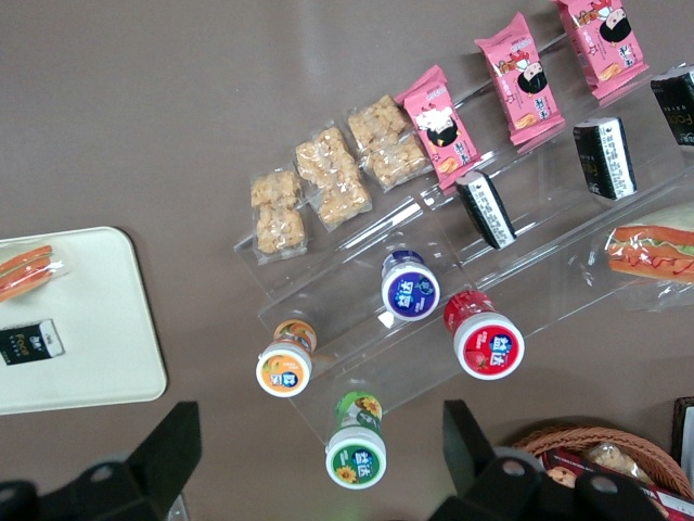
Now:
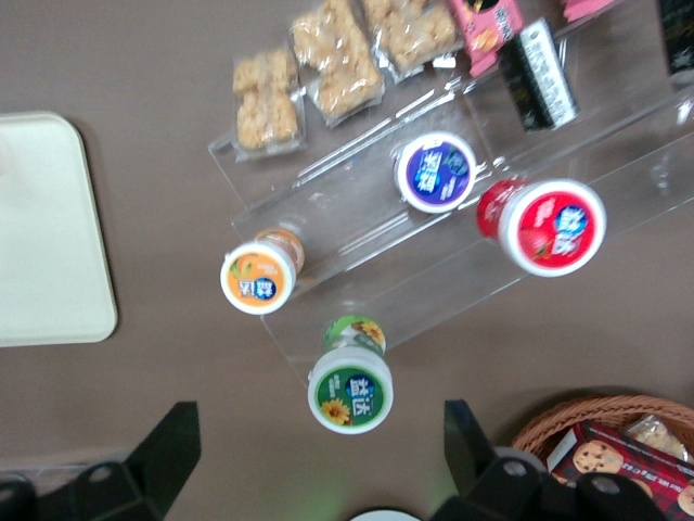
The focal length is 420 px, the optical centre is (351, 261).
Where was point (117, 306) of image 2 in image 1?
[166, 371]
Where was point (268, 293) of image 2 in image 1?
[292, 382]
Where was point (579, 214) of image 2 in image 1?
[506, 339]
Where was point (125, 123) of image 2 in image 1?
[165, 228]
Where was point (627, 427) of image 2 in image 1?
[589, 450]
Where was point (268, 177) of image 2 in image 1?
[283, 265]
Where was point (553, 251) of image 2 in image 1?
[490, 363]
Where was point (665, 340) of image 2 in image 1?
[618, 377]
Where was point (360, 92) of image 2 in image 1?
[353, 208]
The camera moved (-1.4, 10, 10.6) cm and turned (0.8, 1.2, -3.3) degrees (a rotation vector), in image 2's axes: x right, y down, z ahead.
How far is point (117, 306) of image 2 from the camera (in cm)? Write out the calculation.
Match in image 1: (166, 371)
Lens distortion: small
With the camera's turn undone = (166, 371) rotated by (-0.8, -1.2, 3.3) degrees = (148, 367)
Disparity in y = 367 - 306 = 61 px
Pixels from centre = 367 - 261 = 106 px
Depth = (focal length * move down - pixels from centre * move ahead) / disparity = (420 * 10 - 106 * 10.6) / 61 = (4200 - 1123.6) / 61 = 3076.4 / 61 = 50.4 cm
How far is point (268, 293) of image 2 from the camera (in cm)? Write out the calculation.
Match in image 1: (292, 382)
Lens distortion: small
With the camera's turn undone = (292, 382) rotated by (-0.8, -1.2, 3.3) degrees = (276, 385)
Disparity in y = 385 - 293 = 92 px
Pixels from centre = 385 - 261 = 124 px
Depth = (focal length * move down - pixels from centre * move ahead) / disparity = (420 * 10 - 124 * 10.6) / 92 = (4200 - 1314.4) / 92 = 2885.6 / 92 = 31.4 cm
